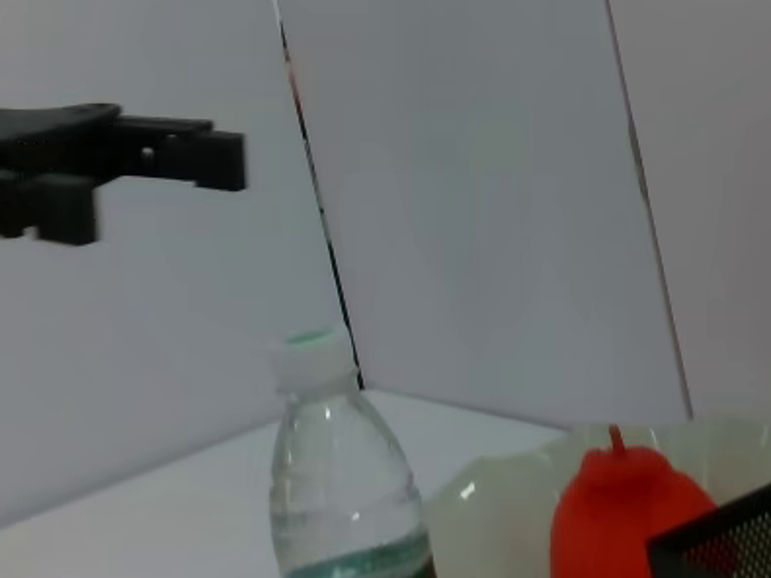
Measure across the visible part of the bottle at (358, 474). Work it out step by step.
Real size ≈ 5.4 cm
Edges: (270, 492), (408, 465)
Size in pixels = √((408 − 270)² + (492 − 465)²) = 141 px
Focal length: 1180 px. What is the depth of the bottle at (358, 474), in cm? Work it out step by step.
Distance = focal length × real size / size in pixels = 1180 × 5.4 / 141 = 45.2 cm
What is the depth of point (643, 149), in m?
0.70
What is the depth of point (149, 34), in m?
0.96
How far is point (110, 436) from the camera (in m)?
0.94
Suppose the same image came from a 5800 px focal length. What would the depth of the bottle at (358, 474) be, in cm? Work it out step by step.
Distance = focal length × real size / size in pixels = 5800 × 5.4 / 141 = 222.1 cm
